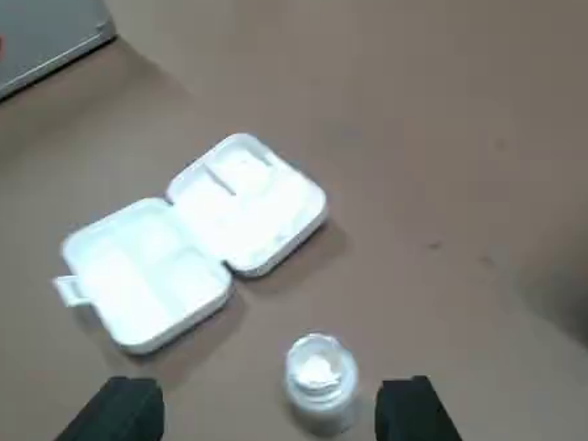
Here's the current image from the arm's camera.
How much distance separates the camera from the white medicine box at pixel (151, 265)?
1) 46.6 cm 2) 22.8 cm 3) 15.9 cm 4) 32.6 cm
4)
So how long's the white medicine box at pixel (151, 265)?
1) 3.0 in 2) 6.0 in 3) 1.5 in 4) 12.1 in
2)
